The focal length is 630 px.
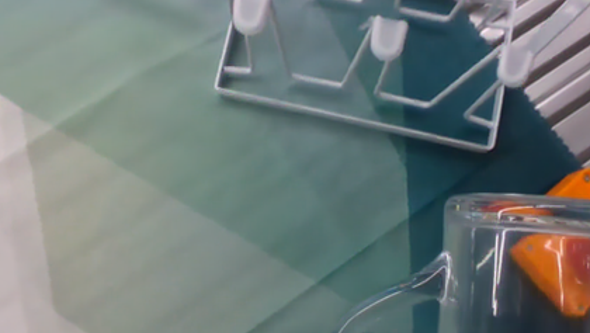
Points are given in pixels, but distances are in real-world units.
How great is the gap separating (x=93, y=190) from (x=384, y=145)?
0.759 feet

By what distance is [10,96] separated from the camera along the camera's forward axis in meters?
0.522

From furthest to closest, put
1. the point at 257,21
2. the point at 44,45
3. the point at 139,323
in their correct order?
the point at 44,45, the point at 139,323, the point at 257,21

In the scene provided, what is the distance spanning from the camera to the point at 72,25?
534 mm

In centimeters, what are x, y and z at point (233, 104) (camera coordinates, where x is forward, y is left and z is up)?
(52.3, 4.9, 5.0)

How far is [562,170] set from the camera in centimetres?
51.2

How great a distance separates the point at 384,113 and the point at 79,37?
0.254 meters

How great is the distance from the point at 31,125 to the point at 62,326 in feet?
0.514

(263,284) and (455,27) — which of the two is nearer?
(263,284)

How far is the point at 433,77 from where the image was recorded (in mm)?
527

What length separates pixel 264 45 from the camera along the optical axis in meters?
0.531

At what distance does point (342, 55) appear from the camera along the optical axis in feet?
1.739

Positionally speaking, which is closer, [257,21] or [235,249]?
[257,21]

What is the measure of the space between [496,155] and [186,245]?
261 millimetres

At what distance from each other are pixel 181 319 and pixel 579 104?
1.214 feet

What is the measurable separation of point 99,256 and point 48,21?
0.195 metres

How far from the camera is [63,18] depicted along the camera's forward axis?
0.535 meters

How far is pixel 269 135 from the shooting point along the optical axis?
1.699 ft

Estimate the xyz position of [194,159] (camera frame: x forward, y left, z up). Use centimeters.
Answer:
(51.4, 7.9, 0.6)

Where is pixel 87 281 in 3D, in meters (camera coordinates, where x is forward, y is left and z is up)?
(0.495, 0.155, -0.087)

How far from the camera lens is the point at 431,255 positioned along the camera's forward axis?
500mm

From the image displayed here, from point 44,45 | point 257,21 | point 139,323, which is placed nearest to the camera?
point 257,21

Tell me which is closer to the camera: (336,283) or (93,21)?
(336,283)
